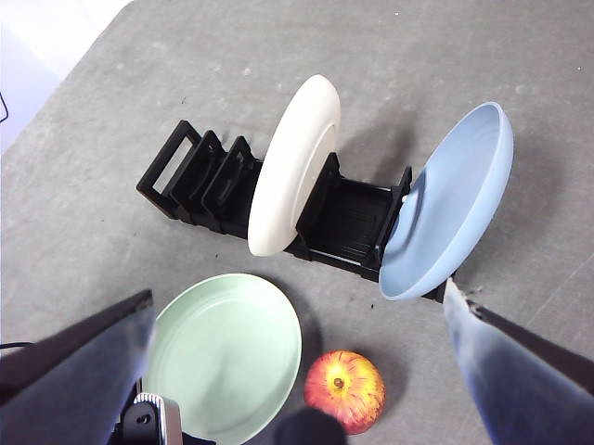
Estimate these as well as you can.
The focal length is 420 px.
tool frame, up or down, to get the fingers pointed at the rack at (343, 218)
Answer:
down
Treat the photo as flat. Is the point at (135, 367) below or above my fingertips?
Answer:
Below
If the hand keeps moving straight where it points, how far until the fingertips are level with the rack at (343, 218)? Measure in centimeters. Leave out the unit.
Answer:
37
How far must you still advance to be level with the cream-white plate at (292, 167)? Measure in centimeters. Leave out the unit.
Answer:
23
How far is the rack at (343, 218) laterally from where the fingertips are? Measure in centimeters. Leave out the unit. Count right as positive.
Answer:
5
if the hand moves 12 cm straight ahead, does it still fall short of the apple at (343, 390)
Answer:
Yes
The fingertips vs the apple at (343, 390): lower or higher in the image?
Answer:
Higher
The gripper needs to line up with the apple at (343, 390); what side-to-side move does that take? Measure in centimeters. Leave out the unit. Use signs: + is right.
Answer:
3
